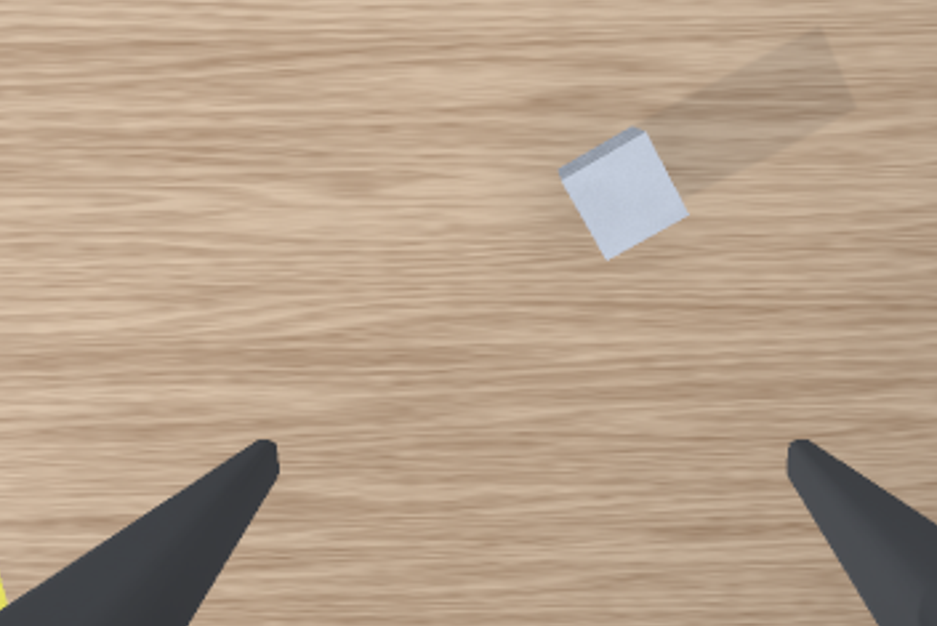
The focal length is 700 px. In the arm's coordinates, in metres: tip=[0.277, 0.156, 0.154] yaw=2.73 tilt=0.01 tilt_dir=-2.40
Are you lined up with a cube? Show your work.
Cube: at (624, 193)
Where the gripper would land: (531, 295)
Error right in the image ≈ 0.028 m
Error up in the image ≈ 0.042 m
Image right, in the arm's axes = (cos(yaw), sin(yaw)) = (cos(2.73), sin(2.73)) = (-0.916, 0.400)
Image up, in the arm's axes = (-sin(yaw), cos(yaw)) = (-0.400, -0.916)
Move = error right * image right + error up * image up = 0.028 * (-0.916, 0.400) + 0.042 * (-0.400, -0.916) = (-0.042, -0.027) m
New position = tip + move = (0.277, 0.156) + (-0.042, -0.027) = (0.235, 0.129) m
Length of the move = sqrt((-0.042)^2 + (-0.027)^2) = 0.050 m
Lined up (within 0.02 m)? 0.050 >= 0.02, so no
